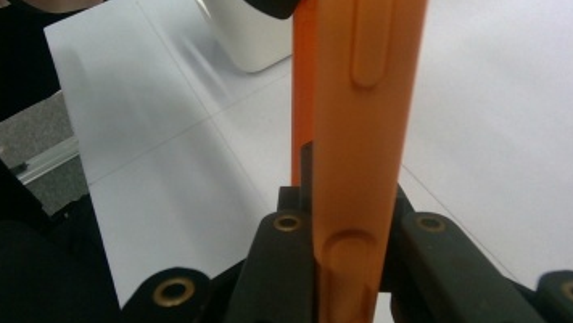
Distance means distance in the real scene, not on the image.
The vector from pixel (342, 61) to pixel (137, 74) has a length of 13.1 in.
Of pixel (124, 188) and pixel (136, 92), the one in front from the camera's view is pixel (124, 188).
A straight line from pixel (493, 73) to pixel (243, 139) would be 7.9 in long.
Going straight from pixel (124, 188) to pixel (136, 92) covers 4.0 in.
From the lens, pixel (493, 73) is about 10.3 in away.
